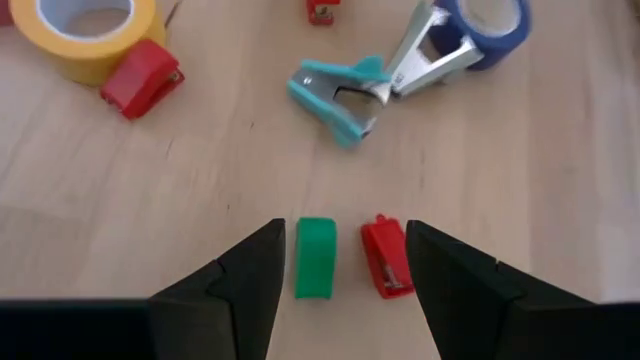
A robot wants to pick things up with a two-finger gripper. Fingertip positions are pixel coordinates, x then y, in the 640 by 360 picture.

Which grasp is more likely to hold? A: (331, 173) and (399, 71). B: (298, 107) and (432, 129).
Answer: A

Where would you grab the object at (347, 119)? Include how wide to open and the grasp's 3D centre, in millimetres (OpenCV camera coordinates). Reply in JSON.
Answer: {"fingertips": [[279, 50], [396, 139]], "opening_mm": 84, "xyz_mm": [11, -48, 186]}

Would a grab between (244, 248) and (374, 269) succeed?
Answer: No

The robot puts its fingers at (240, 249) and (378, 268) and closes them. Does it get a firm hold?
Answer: No

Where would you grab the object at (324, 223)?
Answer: [[271, 256], [349, 261]]

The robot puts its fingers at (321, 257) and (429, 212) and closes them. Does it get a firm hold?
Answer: No

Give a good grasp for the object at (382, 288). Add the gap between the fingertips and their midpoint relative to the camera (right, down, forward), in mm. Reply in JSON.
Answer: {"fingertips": [[347, 259], [415, 251]], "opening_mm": 38, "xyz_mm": [33, 39, 167]}

